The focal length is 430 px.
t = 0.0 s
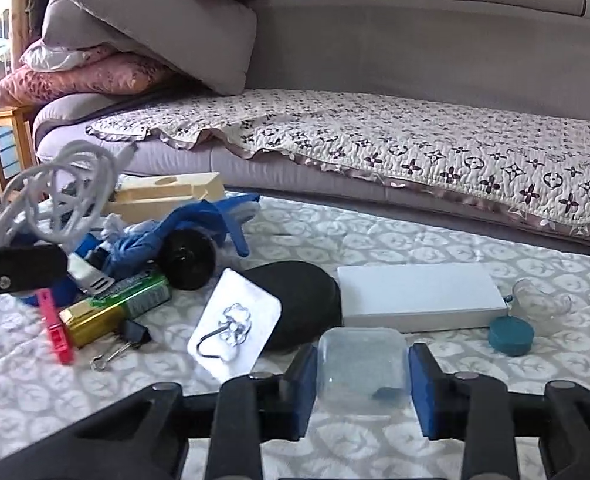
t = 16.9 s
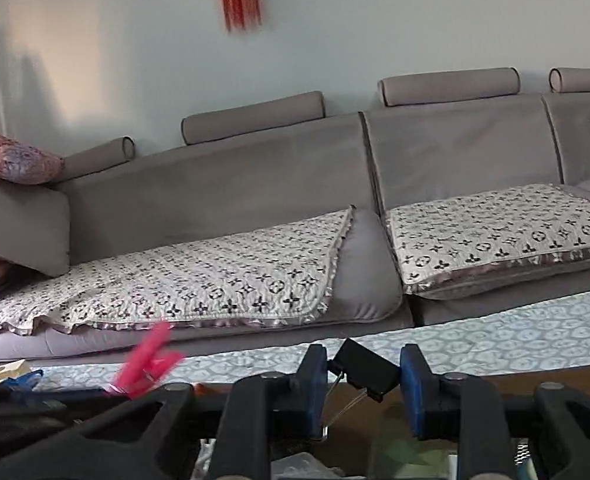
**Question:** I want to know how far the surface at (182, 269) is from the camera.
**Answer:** Close to 106.8cm.

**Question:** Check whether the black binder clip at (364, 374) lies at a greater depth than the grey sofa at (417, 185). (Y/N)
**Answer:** N

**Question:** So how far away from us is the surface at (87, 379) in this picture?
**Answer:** It's about 47.8cm away.

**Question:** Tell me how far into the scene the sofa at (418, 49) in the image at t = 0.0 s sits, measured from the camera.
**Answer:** 114.3cm.

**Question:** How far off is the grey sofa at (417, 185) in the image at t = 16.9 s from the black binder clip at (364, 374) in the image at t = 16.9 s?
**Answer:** Roughly 131.4cm.

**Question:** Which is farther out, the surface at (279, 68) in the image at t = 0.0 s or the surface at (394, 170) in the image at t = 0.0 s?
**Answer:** The surface at (279, 68) in the image at t = 0.0 s is the more distant one.

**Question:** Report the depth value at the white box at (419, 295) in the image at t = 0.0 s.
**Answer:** About 22.4cm from the camera.

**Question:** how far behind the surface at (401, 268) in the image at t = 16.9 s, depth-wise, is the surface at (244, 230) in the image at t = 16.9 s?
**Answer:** 58.9cm.

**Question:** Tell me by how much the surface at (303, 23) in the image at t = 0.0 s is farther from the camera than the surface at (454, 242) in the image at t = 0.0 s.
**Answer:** About 97.1cm.

